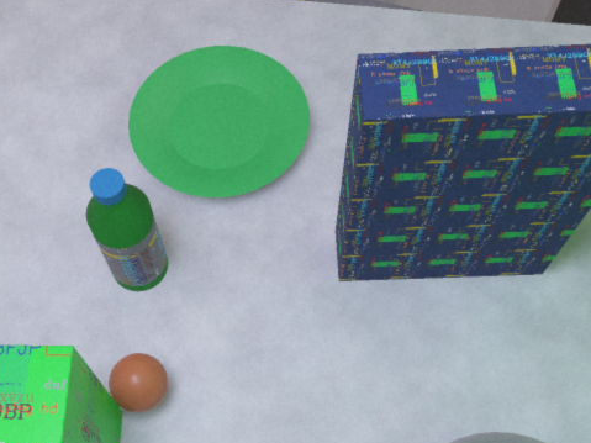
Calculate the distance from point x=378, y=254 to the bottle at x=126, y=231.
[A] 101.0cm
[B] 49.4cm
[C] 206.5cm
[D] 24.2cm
D
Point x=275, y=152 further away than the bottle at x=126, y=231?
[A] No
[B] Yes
B
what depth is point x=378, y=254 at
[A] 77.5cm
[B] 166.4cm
A
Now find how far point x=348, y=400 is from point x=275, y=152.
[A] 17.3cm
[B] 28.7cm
B
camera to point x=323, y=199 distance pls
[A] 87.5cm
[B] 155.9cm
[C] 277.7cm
A
